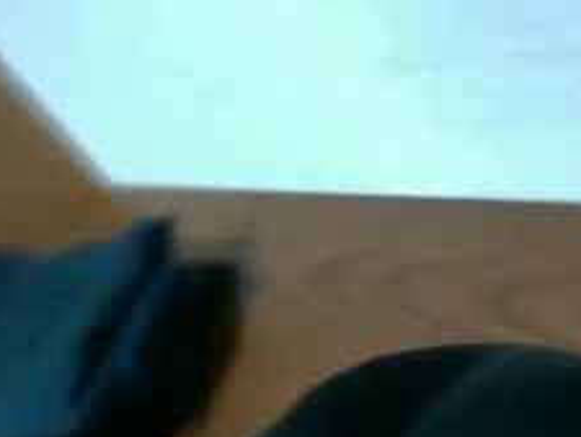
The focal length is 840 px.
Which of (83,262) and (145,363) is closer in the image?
(145,363)

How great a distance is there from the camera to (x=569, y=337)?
0.546 meters

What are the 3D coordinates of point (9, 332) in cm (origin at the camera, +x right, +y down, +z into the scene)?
(-25.2, 10.6, 81.2)

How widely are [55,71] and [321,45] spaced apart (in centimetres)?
43.0

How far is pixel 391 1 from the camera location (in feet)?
1.988

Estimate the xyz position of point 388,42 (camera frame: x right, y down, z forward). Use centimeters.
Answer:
(7.6, -13.2, 64.1)

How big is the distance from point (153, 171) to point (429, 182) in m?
0.439

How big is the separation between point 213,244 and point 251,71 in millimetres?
223

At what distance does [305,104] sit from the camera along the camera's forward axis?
0.769m

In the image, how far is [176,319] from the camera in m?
0.749

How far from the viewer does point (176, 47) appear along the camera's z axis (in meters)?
0.820

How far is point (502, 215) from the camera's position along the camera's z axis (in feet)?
2.232

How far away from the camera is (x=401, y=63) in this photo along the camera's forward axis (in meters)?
0.649

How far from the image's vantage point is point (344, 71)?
69.7 centimetres

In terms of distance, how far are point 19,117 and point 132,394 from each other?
0.554 metres

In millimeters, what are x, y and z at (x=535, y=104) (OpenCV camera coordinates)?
(179, -83, 596)

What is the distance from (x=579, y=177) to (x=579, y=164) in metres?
0.016

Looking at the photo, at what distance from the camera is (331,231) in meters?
0.809

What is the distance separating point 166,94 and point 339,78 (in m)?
0.255
